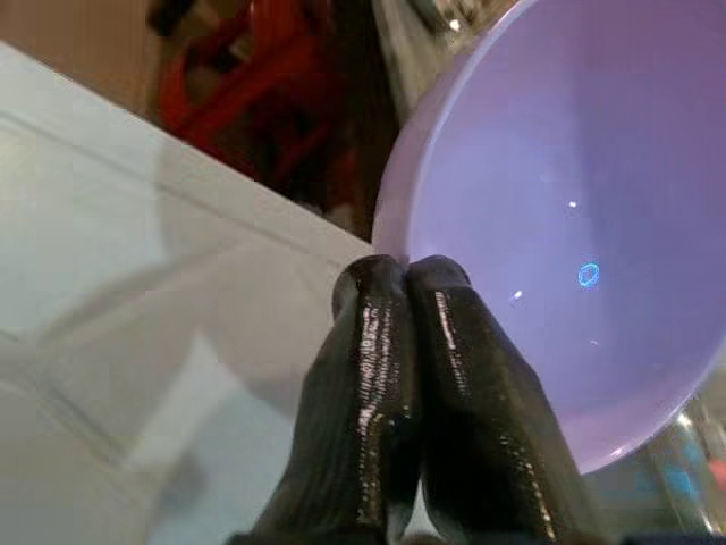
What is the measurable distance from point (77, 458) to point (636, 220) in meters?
0.19

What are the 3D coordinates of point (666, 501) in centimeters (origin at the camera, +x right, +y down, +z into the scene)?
(17.9, 14.0, 27.3)

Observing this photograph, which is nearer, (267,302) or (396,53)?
(267,302)

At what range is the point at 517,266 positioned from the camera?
0.16 meters

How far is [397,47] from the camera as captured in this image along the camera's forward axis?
20.79 inches

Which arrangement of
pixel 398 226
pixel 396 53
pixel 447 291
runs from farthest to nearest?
pixel 396 53, pixel 398 226, pixel 447 291

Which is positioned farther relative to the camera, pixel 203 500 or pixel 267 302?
pixel 267 302

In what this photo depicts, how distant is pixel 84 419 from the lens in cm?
12.1

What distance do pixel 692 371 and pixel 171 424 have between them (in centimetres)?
17.2

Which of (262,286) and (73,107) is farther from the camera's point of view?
(262,286)

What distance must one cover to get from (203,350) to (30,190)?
70 mm

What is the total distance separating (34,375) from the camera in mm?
115

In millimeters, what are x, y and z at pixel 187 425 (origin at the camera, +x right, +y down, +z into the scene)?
(-55, 50, 143)

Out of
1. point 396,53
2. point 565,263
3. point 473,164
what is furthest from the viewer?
point 396,53

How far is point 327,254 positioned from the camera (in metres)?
0.24

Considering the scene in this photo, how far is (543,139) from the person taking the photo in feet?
0.48

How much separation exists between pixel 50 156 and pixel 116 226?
2.7 centimetres

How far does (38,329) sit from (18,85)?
77mm

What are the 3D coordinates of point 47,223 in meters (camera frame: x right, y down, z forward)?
(-0.091, -0.012, 0.132)

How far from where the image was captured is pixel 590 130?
150 millimetres

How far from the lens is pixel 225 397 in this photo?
0.16 metres

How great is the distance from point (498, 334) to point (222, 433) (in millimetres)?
116

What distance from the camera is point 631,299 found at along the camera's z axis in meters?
0.17
